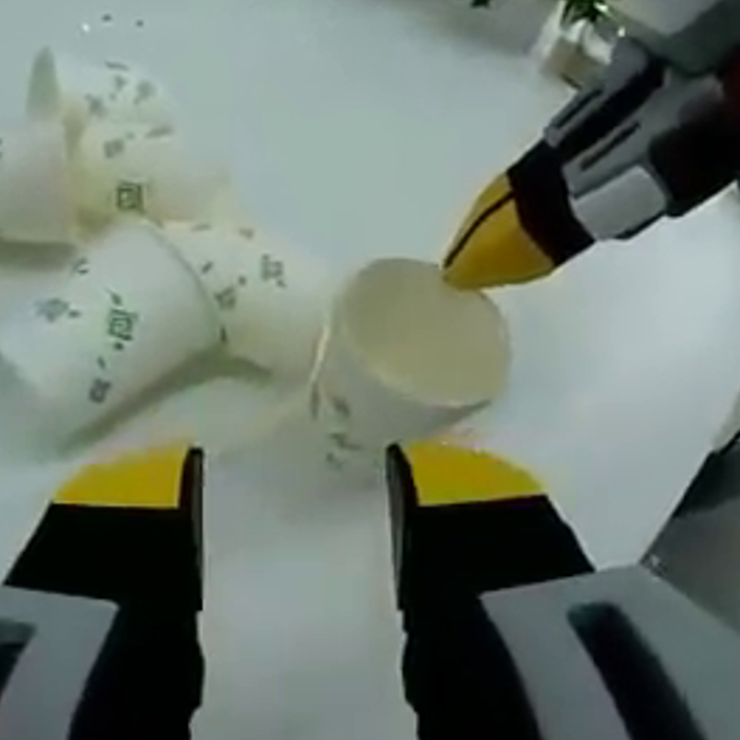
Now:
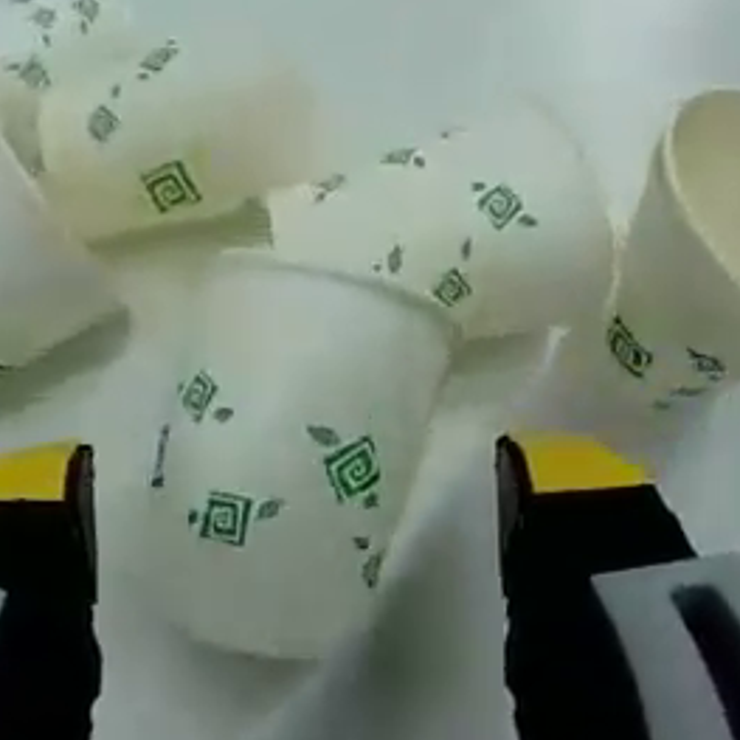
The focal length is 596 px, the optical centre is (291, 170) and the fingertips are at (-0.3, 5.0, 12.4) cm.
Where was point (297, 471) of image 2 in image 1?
[97, 309]
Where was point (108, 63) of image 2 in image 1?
[136, 122]
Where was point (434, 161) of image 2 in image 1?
[256, 238]
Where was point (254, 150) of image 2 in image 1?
[179, 197]
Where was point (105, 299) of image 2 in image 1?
[66, 235]
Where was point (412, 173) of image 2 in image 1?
[243, 240]
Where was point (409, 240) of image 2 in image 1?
[217, 263]
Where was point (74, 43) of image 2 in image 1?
[127, 106]
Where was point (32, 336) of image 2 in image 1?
[17, 226]
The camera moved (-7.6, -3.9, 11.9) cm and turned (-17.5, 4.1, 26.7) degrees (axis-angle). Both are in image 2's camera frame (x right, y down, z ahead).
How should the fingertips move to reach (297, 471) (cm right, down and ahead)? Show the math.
Match in image 1: (97, 309)
Lens distortion: large, but it mostly cancels out here
Corrected for the turn = (97, 309) rotated by (17.5, -4.1, -26.7) degrees = (101, 212)
Shift in y = 212 − 471 = -259 px
Pixels from centre = 212 − 170 = 42 px
Depth = (focal length × move down − pixels from centre × move ahead) ÷ shift = (596 × (-3.9) − 42 × 11.9) ÷ (-259) = (-2324.4 − 499.8) ÷ (-259) = -2824.2 ÷ (-259) = 10.9 cm
Right of the camera ≈ 0.1 cm
Down from the camera ≈ 6.0 cm
From the fingertips = (right, down, depth) − fingertips = (0.1, 6.0, 10.9) − (-0.3, 5.0, 12.4) = (0.4, 1.0, -1.5) cm
Would the fingertips close on that exact spot? yes
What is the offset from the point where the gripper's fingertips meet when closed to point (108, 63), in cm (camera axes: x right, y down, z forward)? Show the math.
Match in image 1: (136, 122)
Lens distortion: small
Corrected for the turn = (136, 122) rotated by (17.5, -4.1, -26.7) degrees = (32, 26)
Shift in x = 32 − 108 = -76 px
Pixels from centre = 32 − 291 = -259 px
Depth = (focal length × move right − pixels from centre × move ahead) ÷ shift = (596 × (-7.6) − (-259) × 11.9) ÷ (-76) = (-4529.6 − (-3082.1)) ÷ (-76) = -1447.5 ÷ (-76) = 19.0 cm
Right of the camera ≈ -6.1 cm
Down from the camera ≈ -3.6 cm
From the fingertips = (right, down, depth) − fingertips = (-6.1, -3.6, 19.0) − (-0.3, 5.0, 12.4) = (-5.8, -8.6, 6.6) cm
Would the fingertips close on that exact spot? no
